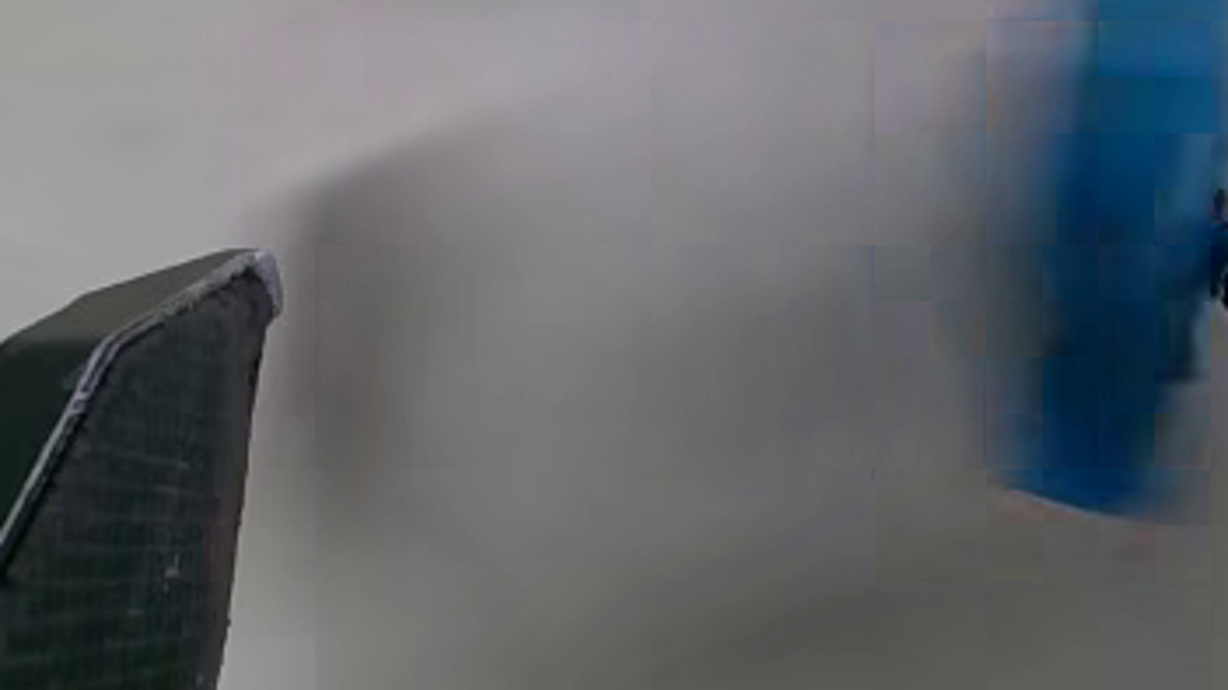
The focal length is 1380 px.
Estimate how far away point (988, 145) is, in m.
0.109
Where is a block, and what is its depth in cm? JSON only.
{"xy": [1128, 208], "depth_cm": 10.5}
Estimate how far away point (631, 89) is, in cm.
11.6
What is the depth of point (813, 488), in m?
0.107
